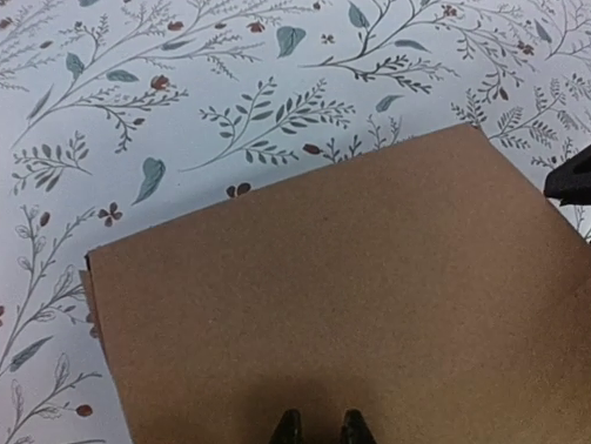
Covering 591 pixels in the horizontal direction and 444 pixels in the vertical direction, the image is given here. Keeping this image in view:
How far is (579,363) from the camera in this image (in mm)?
101

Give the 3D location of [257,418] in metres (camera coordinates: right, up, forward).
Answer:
(-0.011, -0.056, 0.104)

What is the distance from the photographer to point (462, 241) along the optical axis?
0.13m

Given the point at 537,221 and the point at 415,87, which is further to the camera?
the point at 415,87

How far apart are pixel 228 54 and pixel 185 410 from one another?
0.21 m

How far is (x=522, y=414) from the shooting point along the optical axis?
0.312 feet

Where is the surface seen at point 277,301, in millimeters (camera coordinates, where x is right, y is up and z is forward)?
(-6, -25, 123)

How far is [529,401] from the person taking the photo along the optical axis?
0.319 feet

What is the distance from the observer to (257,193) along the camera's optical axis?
14.5cm

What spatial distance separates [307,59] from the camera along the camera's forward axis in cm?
24.3

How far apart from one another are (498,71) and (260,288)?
0.846 ft

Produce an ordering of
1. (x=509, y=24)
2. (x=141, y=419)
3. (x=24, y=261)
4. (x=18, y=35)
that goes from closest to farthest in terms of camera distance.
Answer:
(x=141, y=419)
(x=24, y=261)
(x=18, y=35)
(x=509, y=24)

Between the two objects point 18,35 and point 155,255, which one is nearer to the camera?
point 155,255

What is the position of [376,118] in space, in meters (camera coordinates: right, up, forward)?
(0.048, 0.062, 0.230)

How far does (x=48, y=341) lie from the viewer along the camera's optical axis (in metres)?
0.16

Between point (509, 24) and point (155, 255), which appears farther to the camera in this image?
point (509, 24)

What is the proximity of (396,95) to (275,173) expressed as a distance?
97 mm

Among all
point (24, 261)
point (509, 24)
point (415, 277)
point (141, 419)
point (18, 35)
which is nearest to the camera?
point (141, 419)

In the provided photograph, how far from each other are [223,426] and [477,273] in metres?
0.10

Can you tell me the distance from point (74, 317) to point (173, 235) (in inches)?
3.21

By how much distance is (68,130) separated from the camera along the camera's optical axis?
0.20m

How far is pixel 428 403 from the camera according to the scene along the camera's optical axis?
103mm

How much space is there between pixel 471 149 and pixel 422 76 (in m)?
0.12
